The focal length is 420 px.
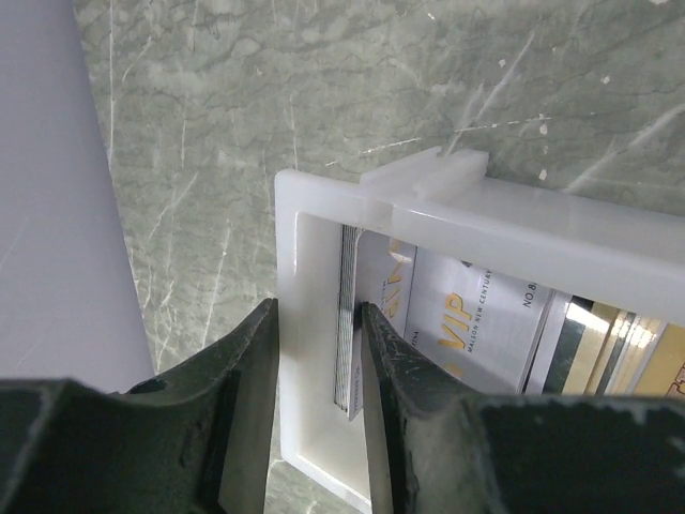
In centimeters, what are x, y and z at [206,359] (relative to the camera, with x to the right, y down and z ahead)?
(-2.9, 2.2, 9.1)

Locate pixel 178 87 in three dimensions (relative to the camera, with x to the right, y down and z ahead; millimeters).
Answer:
(-97, -102, 247)

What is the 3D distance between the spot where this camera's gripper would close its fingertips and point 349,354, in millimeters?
17

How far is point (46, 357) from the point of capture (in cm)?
34.4

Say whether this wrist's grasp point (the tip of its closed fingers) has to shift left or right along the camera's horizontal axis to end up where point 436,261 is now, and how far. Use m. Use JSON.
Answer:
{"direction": "right", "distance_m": 0.037}

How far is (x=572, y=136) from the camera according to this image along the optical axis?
0.143 m

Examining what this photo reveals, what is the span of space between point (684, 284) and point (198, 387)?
0.089 meters

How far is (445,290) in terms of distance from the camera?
0.170 meters

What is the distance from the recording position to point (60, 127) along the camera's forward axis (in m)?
0.309

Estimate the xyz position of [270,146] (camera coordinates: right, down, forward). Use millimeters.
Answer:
(-38, -60, 222)

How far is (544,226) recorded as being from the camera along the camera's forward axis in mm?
117

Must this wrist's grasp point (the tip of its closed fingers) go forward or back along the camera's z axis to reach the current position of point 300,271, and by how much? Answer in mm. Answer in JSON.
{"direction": "back", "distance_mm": 22}

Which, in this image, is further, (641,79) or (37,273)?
(37,273)

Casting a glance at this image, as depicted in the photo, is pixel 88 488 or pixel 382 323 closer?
pixel 88 488

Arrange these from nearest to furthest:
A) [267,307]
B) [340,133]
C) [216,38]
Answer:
[267,307]
[340,133]
[216,38]

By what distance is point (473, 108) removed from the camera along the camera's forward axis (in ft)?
0.519

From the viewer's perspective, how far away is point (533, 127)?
0.149m

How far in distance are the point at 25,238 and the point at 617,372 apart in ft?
1.230

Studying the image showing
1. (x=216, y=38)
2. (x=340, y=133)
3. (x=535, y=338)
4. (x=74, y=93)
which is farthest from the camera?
(x=74, y=93)

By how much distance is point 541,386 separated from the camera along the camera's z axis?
0.161 m

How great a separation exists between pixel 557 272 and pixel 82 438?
0.084 m

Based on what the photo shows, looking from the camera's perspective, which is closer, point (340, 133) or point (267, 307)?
point (267, 307)

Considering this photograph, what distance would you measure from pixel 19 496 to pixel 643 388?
0.555 feet

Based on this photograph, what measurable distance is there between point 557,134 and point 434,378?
10.9 cm

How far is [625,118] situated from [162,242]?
294 millimetres

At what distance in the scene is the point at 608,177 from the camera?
5.55 inches

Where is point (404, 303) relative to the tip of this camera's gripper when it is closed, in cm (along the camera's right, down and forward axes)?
(2.5, 0.0, 2.9)
